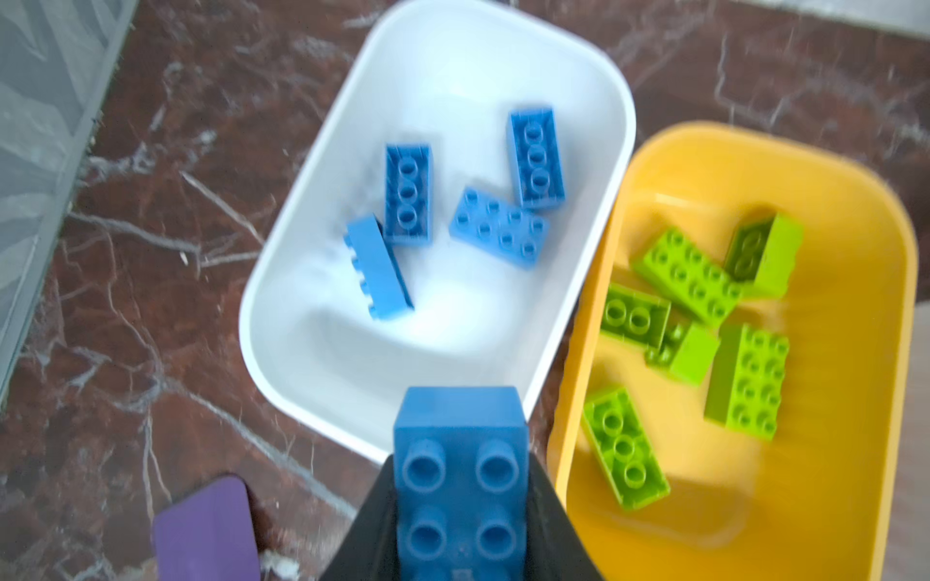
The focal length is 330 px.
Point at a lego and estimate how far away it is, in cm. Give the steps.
Position in the image: (382, 285)
Endpoints: (357, 219), (394, 316)
Size in the image = √((394 - 357)² + (316 - 219)²) = 104 px
Real size ≈ 6.4 cm
Depth = focal length × real size / size in the image = 330 × 6.4 / 104 = 20.3 cm
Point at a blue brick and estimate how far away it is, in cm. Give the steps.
Position in the image: (460, 428)
Endpoints: (395, 484), (527, 484)
Size in the image = 527 - 395 = 132 px
Real size ≈ 2.7 cm
Depth = focal length × real size / size in the image = 330 × 2.7 / 132 = 6.8 cm
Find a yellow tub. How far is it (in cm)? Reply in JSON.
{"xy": [780, 509], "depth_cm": 20.1}
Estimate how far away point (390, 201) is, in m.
0.229
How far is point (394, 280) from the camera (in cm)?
20.9
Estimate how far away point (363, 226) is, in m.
0.212
